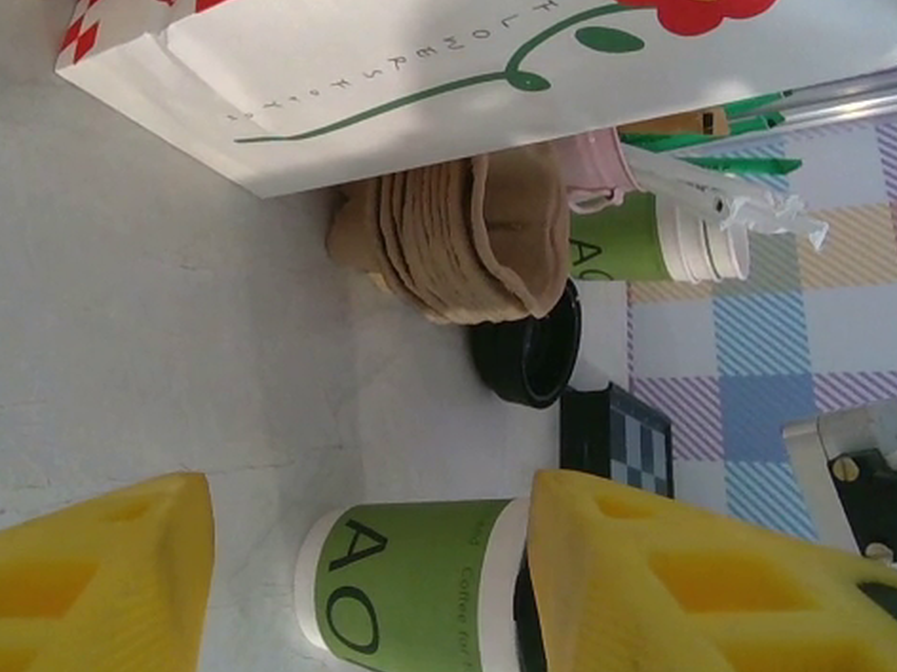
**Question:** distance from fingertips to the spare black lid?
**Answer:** Roughly 43.3 cm

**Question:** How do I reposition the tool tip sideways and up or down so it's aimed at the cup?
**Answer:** 1.4 cm right, 16.9 cm down

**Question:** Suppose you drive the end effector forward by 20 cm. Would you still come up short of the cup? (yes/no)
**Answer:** No

